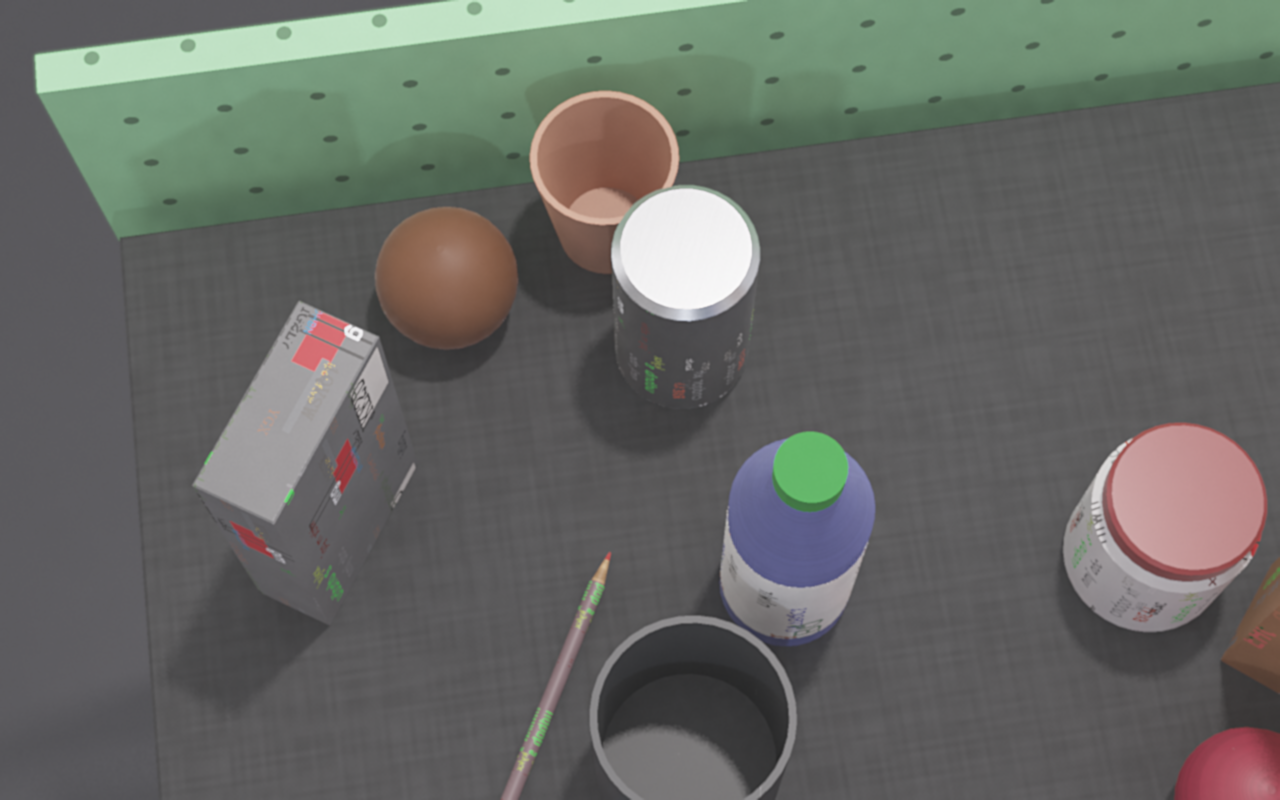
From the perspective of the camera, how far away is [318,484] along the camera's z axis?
2.965ft

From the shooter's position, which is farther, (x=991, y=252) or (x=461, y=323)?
(x=991, y=252)

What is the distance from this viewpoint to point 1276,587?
965 mm

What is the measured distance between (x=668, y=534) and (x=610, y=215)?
0.558ft

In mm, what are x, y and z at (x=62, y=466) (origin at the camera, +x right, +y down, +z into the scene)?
(-539, 62, 2010)

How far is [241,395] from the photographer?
106.3 centimetres

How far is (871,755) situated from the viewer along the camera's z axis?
1001 mm

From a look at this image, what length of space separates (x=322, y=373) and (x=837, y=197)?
327 millimetres

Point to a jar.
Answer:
[1165, 527]

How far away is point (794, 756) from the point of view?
100.1 cm

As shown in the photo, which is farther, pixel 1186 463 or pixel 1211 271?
pixel 1211 271

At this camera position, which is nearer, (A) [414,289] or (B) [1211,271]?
(A) [414,289]

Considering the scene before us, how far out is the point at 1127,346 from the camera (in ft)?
3.515

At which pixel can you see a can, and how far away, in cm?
(683, 295), 94.9 cm

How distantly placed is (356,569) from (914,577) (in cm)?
26.6

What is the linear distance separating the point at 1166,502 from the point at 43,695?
4.177 feet

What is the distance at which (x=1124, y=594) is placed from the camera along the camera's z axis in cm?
97.6

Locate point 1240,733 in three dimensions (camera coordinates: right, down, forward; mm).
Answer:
(266, 148, 953)

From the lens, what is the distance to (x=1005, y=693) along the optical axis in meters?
1.011
